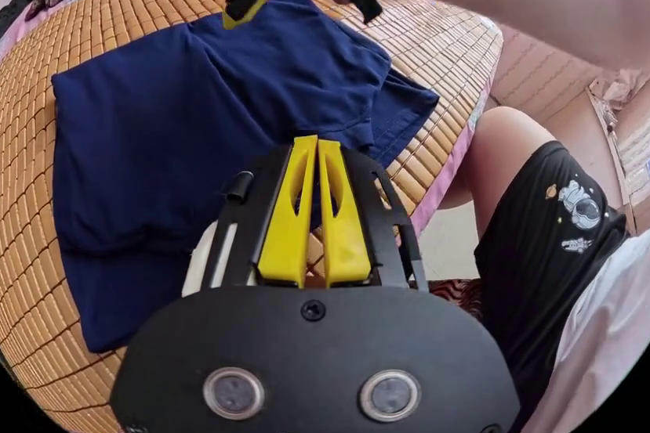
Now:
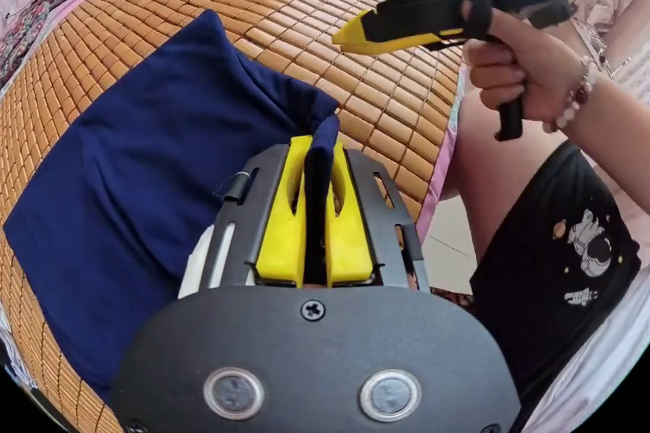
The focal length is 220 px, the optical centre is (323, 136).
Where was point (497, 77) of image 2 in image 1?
moved
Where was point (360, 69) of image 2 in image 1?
[412, 67]
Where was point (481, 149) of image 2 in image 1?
[489, 145]
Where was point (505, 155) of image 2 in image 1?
[508, 149]
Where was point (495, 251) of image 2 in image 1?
[498, 216]
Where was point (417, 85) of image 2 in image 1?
[449, 90]
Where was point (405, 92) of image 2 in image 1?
[440, 90]
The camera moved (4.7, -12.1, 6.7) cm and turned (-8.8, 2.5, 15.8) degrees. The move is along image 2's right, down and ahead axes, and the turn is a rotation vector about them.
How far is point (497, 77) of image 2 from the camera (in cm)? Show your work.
Match in image 1: it moved, so can't triangulate
Depth ≈ 13.4 cm
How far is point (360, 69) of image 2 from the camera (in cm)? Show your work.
Match in image 1: (412, 67)
Lens distortion: too large to triangulate
Depth ≈ 25.7 cm
